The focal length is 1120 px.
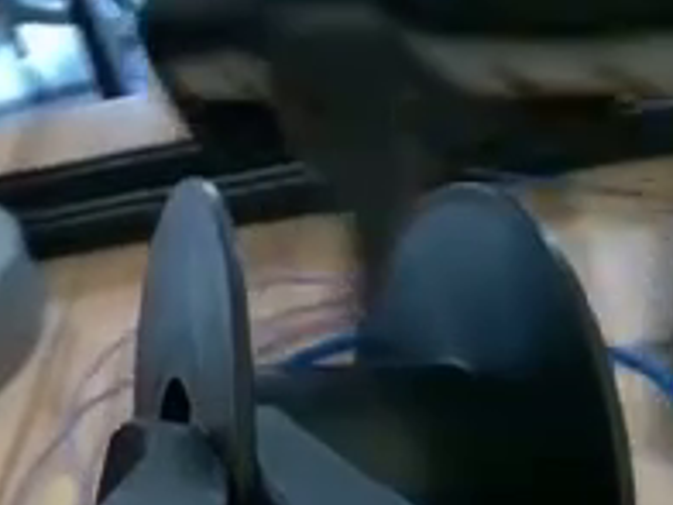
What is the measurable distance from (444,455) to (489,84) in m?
0.123

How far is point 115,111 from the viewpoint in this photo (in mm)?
738

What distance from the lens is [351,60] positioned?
0.230m

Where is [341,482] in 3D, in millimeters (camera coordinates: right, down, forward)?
(0, 18, 89)

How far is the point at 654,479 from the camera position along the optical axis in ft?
1.384

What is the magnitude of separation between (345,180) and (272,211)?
1.241 ft

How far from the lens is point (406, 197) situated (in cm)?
22.9

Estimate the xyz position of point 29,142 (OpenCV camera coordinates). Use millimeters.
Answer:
(-210, -76, 738)

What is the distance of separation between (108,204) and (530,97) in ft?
1.413

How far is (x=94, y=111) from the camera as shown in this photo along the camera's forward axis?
0.750 m

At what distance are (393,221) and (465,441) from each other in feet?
0.324

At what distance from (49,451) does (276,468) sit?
432 mm

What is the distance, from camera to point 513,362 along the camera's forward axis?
13.6cm

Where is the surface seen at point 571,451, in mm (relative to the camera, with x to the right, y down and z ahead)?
(25, 22, 128)

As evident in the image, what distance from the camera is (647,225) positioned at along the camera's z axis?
0.541 meters

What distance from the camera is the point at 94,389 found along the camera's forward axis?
529 millimetres

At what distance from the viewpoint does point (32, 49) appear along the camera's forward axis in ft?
9.673
